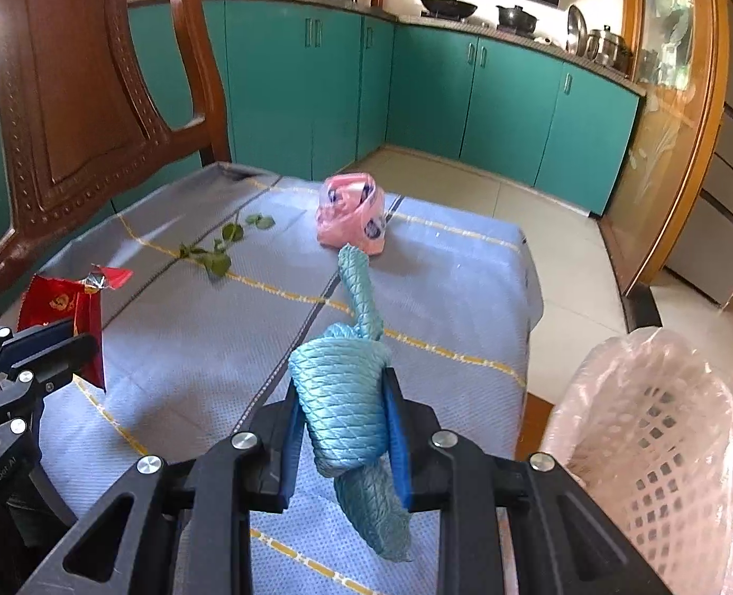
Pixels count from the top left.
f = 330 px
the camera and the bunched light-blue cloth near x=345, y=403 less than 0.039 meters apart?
nope
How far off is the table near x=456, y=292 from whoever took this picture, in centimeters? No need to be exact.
26 centimeters
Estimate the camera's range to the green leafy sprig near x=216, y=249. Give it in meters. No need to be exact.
0.29 meters
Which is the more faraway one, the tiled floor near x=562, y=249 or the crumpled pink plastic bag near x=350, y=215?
the tiled floor
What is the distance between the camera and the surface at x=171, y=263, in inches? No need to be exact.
11 inches
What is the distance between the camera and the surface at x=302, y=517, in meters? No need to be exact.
0.13 meters
